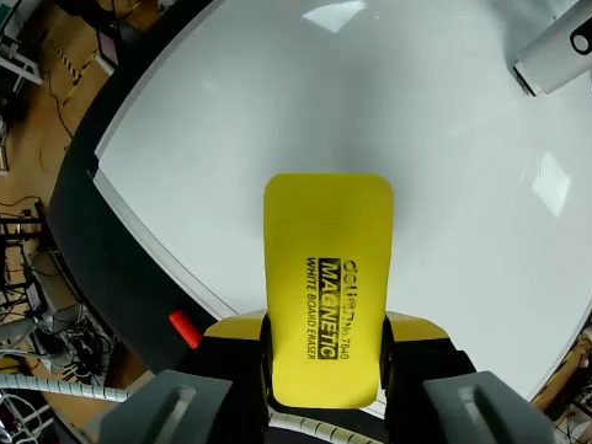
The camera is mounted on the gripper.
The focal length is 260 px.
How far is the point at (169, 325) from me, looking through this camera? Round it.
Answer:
Approx. 21 centimetres.
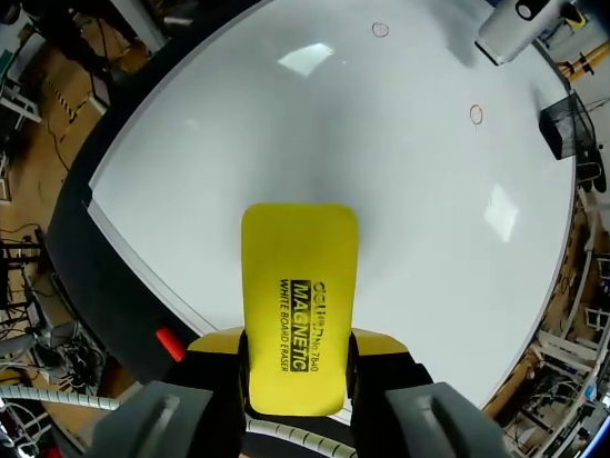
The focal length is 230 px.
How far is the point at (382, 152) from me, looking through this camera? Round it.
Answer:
Approx. 19 centimetres.
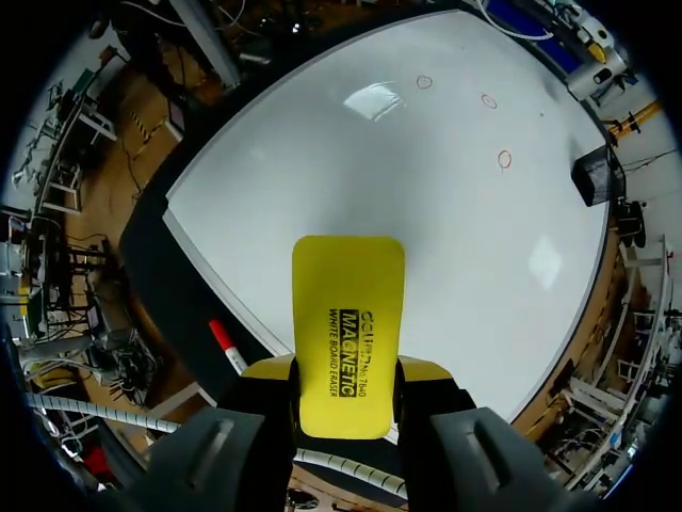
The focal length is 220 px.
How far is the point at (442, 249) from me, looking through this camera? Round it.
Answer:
Approx. 22 centimetres.
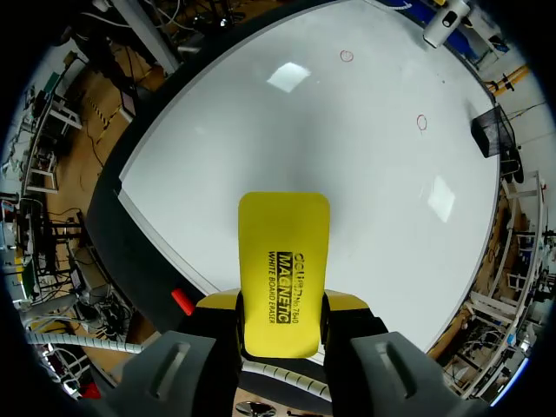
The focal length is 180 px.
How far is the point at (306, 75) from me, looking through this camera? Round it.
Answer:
Approx. 19 centimetres.
